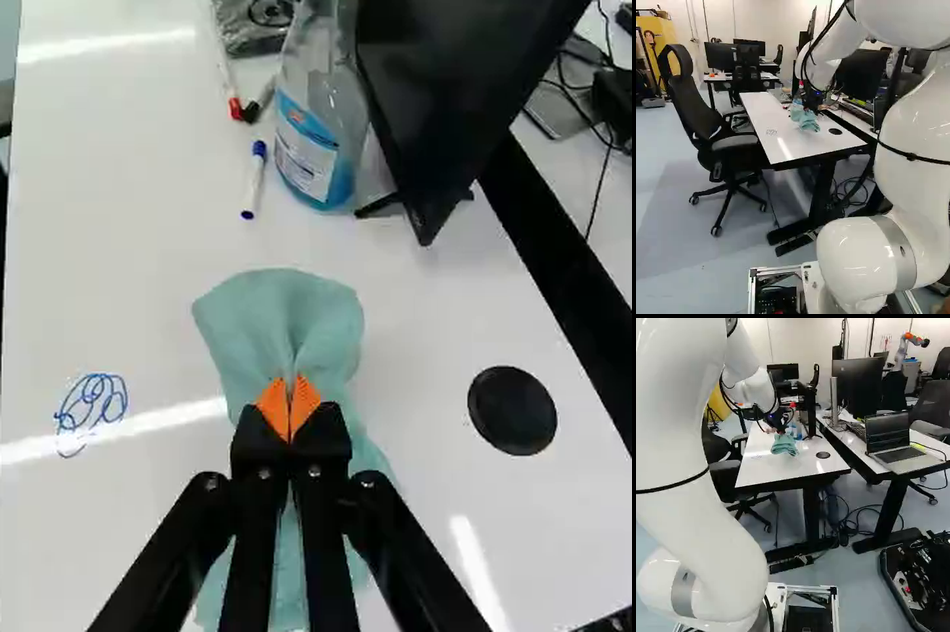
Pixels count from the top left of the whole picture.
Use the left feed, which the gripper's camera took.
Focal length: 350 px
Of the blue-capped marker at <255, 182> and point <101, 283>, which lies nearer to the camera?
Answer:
point <101, 283>
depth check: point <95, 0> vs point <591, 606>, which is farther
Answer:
point <95, 0>
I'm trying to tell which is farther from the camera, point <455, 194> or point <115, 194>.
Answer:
point <115, 194>
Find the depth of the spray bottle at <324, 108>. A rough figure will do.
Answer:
34 centimetres
